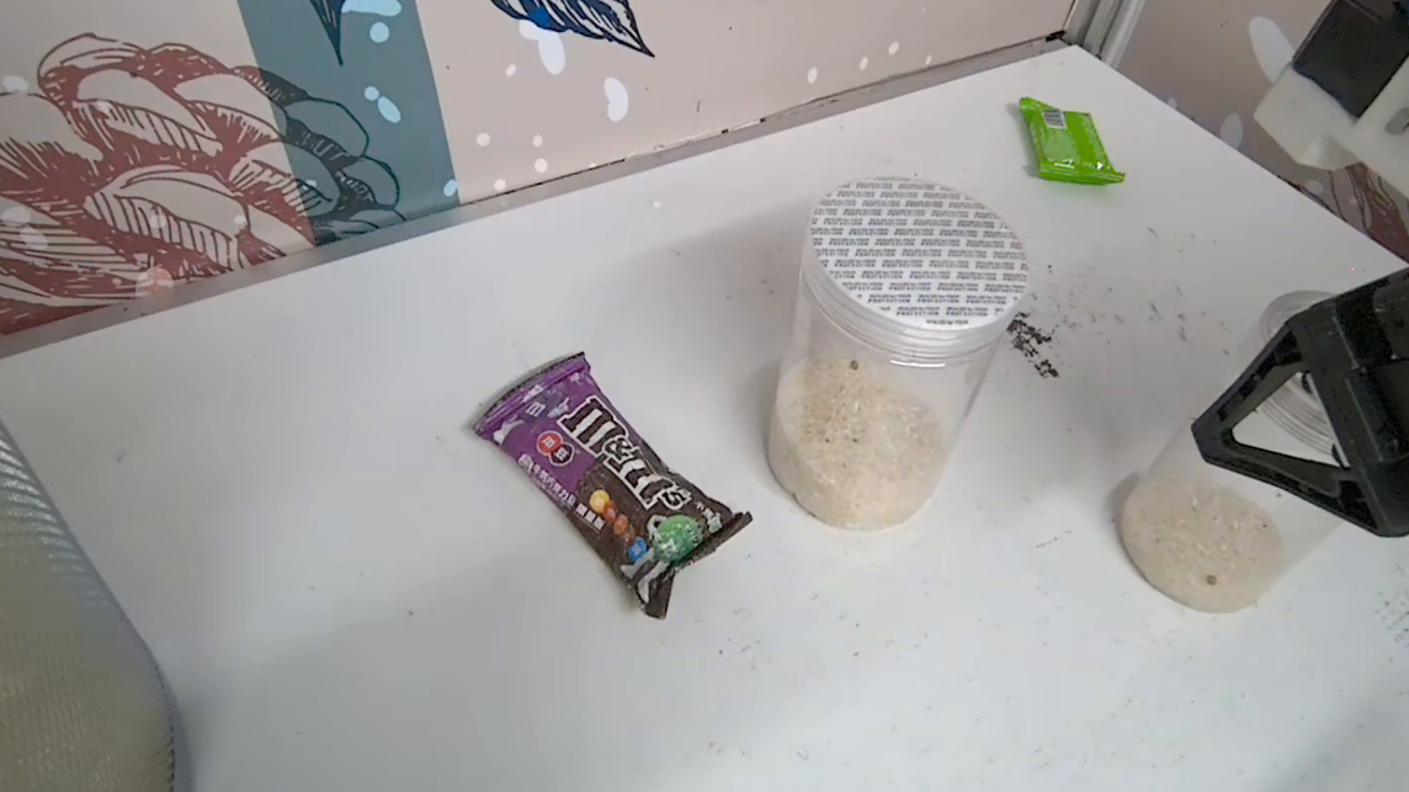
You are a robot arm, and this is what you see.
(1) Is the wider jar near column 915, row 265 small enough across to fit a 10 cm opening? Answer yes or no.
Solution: Yes.
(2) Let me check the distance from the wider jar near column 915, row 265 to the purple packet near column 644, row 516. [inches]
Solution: 5.6
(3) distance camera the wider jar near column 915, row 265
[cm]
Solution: 30.4
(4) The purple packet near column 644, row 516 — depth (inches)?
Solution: 13.5
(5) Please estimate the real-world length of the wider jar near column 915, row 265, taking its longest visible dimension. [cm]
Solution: 14.1
